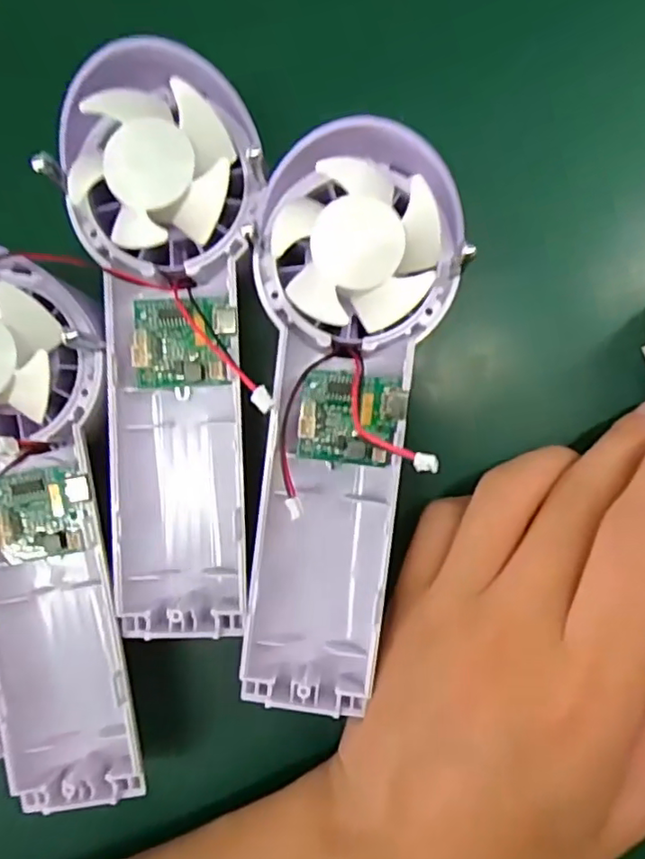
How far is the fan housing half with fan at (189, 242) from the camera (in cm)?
19.0
